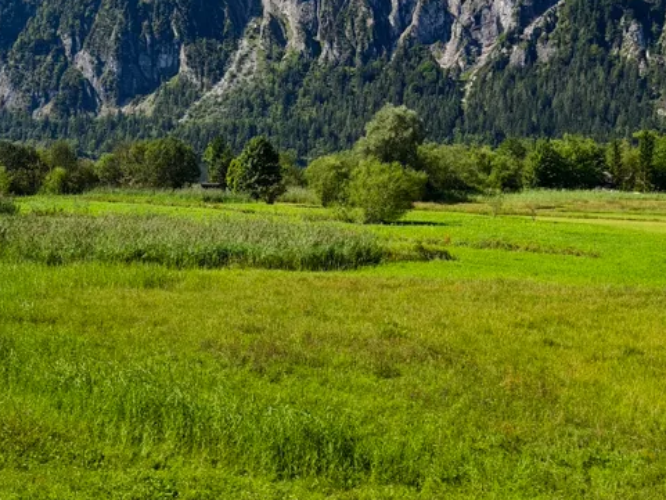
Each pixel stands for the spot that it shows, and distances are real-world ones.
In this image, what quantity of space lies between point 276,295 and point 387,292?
577 cm

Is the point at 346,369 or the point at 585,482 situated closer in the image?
the point at 585,482

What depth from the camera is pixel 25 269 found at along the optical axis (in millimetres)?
45845

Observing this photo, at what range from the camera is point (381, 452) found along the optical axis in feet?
63.1

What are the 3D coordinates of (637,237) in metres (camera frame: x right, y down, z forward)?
(25.72, -1.64, 76.31)

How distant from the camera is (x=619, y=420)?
76.0ft

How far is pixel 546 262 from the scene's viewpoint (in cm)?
5820

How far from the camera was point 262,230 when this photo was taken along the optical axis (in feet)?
204

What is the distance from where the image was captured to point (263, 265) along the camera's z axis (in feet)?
180

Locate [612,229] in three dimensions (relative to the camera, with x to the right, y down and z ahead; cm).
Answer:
(2610, -257, 8387)

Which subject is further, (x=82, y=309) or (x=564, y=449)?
(x=82, y=309)

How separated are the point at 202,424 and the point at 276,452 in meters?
2.22

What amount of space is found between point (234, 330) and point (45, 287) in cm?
1381

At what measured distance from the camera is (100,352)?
2735 centimetres

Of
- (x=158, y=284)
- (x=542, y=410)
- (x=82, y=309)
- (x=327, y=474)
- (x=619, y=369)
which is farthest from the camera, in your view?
(x=158, y=284)

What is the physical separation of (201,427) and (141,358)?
7.44 meters

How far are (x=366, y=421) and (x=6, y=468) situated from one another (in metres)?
8.80

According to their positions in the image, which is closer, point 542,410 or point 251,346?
point 542,410

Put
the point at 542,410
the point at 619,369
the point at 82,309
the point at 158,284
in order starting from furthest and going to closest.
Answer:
1. the point at 158,284
2. the point at 82,309
3. the point at 619,369
4. the point at 542,410

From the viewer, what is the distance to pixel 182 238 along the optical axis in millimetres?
56707

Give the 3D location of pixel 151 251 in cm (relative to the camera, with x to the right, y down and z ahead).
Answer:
(-1230, 11, 5394)

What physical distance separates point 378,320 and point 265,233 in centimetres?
2651

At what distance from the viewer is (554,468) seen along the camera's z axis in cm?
1921
